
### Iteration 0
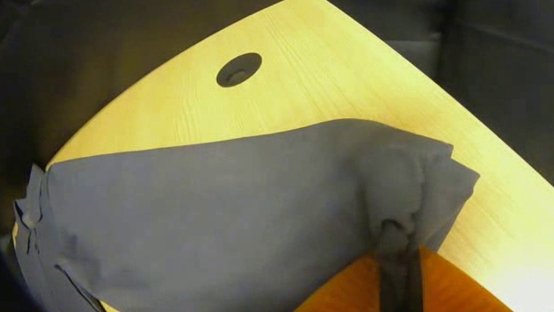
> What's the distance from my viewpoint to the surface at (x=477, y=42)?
about 323mm
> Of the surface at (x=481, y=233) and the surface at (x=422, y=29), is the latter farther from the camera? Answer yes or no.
yes

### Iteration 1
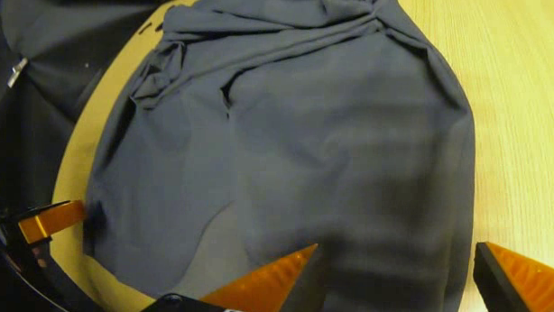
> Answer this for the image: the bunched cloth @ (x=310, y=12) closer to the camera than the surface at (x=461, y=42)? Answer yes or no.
no
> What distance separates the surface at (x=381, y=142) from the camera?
about 229mm
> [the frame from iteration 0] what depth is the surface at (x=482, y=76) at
about 354mm
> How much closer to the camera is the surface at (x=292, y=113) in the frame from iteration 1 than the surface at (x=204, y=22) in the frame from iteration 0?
63mm
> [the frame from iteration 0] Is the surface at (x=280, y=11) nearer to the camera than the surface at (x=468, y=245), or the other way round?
the surface at (x=468, y=245)
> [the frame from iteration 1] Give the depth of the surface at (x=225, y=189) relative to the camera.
about 270mm
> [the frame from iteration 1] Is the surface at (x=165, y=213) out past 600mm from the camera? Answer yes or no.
no
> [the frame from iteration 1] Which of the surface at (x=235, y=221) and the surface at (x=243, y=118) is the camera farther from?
the surface at (x=243, y=118)
